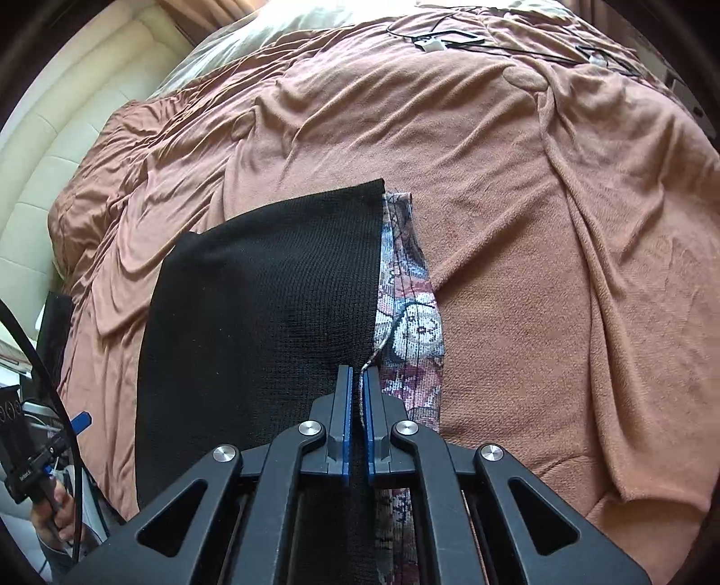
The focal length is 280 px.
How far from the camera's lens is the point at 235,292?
17.5 centimetres

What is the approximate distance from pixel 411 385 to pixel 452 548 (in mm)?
95

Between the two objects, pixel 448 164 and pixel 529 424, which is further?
pixel 448 164

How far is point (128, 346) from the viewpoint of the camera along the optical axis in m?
0.27

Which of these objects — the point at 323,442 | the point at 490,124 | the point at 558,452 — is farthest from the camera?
the point at 490,124

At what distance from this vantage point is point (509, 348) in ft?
0.50

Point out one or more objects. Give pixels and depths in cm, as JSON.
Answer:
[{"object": "pants", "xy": [266, 288], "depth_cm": 16.3}]

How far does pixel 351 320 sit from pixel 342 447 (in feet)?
0.24

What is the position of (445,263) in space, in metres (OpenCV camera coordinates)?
(0.055, -0.032, 0.177)

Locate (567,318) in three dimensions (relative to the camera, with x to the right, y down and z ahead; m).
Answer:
(0.131, 0.004, 0.148)

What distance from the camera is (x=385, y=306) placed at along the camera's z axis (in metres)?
0.14

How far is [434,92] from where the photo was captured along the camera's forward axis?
0.21 metres

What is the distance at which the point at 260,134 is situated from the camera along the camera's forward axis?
303mm

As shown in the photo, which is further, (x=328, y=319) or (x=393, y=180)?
(x=393, y=180)

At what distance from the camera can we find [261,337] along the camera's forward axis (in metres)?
0.16

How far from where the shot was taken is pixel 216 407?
0.522 feet

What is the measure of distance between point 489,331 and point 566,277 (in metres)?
0.07

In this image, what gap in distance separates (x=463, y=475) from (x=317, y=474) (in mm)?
40
